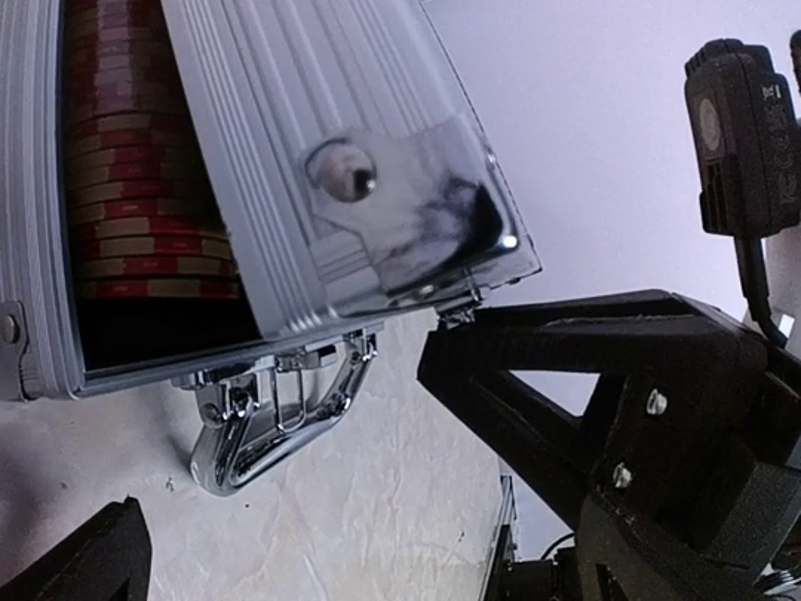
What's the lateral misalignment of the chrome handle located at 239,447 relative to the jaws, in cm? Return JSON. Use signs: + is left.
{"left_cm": 3.2}
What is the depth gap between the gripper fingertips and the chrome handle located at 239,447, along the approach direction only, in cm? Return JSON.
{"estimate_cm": 3.9}
